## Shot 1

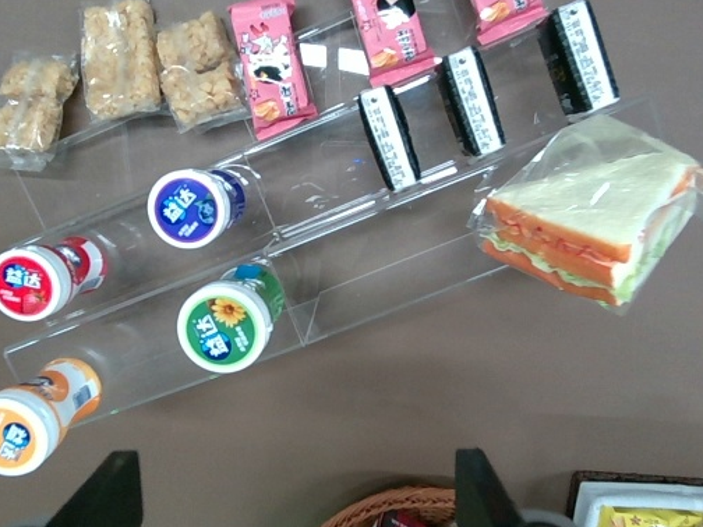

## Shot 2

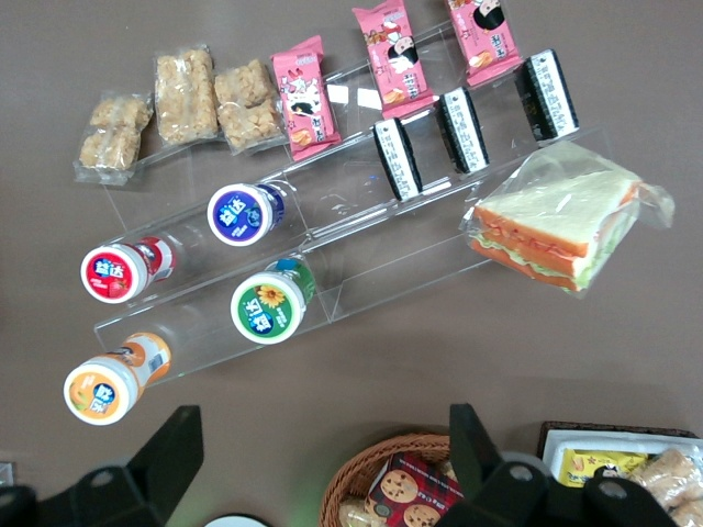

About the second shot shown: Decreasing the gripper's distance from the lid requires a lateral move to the left.
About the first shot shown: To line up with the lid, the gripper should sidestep left.
